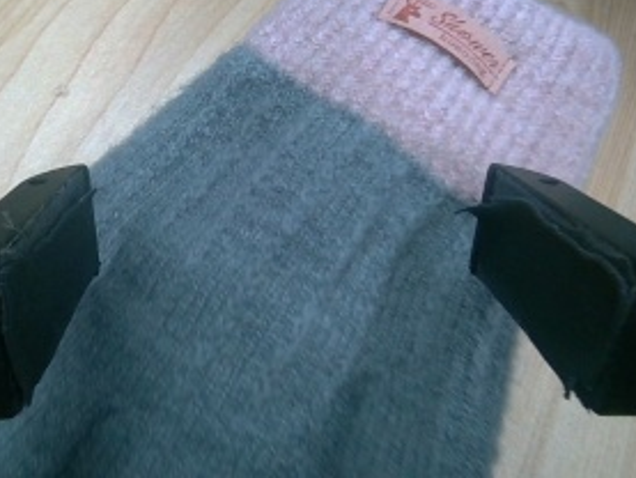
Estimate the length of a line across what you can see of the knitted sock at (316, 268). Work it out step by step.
Actual size ≈ 11.3 cm
Opposite edges: (108, 156), (506, 372)
Size in pixels = sqrt((506 - 108)^2 + (372 - 156)^2) = 453 px
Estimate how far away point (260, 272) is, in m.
0.119
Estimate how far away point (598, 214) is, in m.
0.077
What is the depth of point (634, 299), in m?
0.063
